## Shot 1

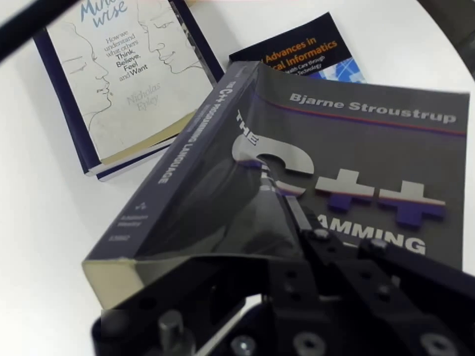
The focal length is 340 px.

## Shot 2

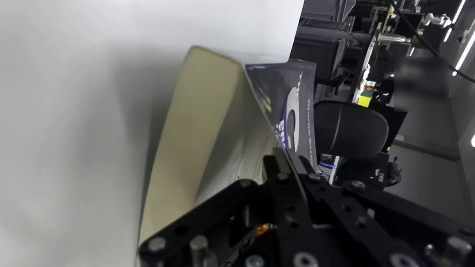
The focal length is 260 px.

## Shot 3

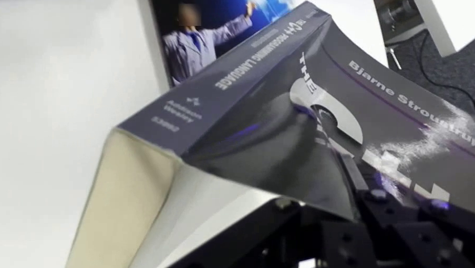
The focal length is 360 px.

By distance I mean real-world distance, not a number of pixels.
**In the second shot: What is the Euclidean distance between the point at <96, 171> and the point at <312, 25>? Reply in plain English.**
The point at <312, 25> lies at a distance from the point at <96, 171> of about 2731 millimeters.

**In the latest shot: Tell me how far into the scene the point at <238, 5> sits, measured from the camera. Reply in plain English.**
The range from the camera to the point at <238, 5> is 368 millimeters.

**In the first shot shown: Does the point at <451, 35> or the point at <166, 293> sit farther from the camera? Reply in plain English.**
Comparing how far the point at <451, 35> and the point at <166, 293> are from the camera, the farther is the point at <451, 35>.

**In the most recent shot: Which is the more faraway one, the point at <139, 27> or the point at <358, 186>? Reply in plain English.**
Between the point at <139, 27> and the point at <358, 186>, the greater distance from the camera belongs to the point at <139, 27>.

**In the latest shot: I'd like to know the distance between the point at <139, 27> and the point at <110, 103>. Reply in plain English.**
The vector from the point at <139, 27> to the point at <110, 103> has a length of 75 millimeters.

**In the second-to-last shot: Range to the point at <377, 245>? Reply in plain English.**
The distance between the lens and the point at <377, 245> is 78 millimeters.

